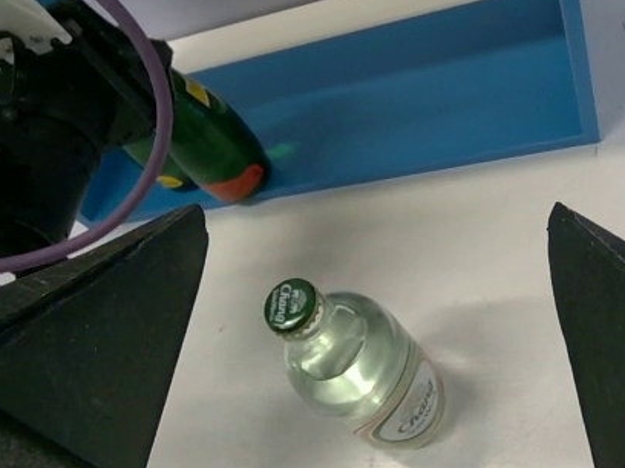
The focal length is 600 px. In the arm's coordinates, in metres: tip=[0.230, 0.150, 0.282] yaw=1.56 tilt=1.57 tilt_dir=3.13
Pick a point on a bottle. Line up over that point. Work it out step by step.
Bottle: at (360, 372)
Where the gripper would land: (558, 465)
Offset right in the image ~ -0.075 m
Offset up in the image ~ 0.025 m
Image right, in the arm's axes = (cos(yaw), sin(yaw)) = (cos(1.56), sin(1.56)) = (0.011, 1.000)
Image up, in the arm's axes = (-sin(yaw), cos(yaw)) = (-1.000, 0.011)
Move = offset right * image right + offset up * image up = -0.075 * (0.011, 1.000) + 0.025 * (-1.000, 0.011) = (-0.026, -0.075) m
Goal = tip + move = (0.230, 0.150) + (-0.026, -0.075) = (0.204, 0.075) m
Length of the move = sqrt((-0.026)**2 + (-0.075)**2) = 0.079 m
Lined up before moving (within 0.02 m)? 0.079 >= 0.02, so no
